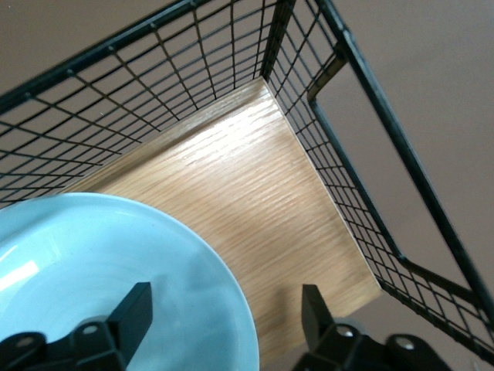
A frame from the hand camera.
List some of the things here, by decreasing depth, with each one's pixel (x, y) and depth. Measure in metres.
black wire basket: [382, 278], 0.179 m
light blue plate: [65, 260], 0.168 m

